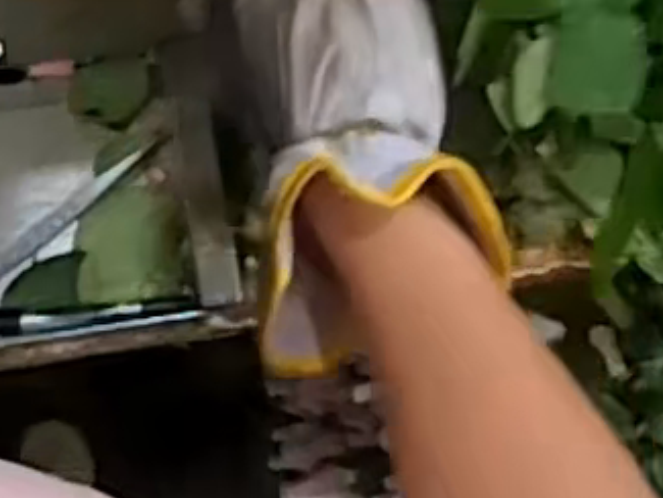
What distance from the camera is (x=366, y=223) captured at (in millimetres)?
410

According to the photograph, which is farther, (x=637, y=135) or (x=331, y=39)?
(x=637, y=135)

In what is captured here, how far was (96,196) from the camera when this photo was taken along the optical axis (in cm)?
59.4

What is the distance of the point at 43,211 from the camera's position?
23.10 inches

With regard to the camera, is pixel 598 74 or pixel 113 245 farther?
pixel 113 245

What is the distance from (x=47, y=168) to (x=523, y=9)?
10.11 inches

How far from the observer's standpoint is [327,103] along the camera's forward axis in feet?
1.360

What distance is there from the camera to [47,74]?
585mm

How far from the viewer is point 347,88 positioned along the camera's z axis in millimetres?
414

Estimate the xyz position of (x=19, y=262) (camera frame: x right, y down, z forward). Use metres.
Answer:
(-0.152, 0.006, 0.583)

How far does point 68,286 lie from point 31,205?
0.044m

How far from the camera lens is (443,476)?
1.334 ft

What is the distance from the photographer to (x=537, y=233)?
63.4 cm

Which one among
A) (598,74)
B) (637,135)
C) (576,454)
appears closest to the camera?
(576,454)

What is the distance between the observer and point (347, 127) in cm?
41.5

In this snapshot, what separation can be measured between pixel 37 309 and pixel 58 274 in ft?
0.065

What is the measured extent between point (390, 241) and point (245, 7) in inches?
3.91

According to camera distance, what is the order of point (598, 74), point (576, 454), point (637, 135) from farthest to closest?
point (637, 135)
point (598, 74)
point (576, 454)

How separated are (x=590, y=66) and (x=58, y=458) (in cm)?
103.5

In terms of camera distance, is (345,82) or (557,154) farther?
(557,154)

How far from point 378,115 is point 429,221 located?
4.1 cm

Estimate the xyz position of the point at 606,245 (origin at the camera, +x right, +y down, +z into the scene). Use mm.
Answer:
(129, -1, 577)

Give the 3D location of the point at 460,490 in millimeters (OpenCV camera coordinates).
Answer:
(42, 80, 404)
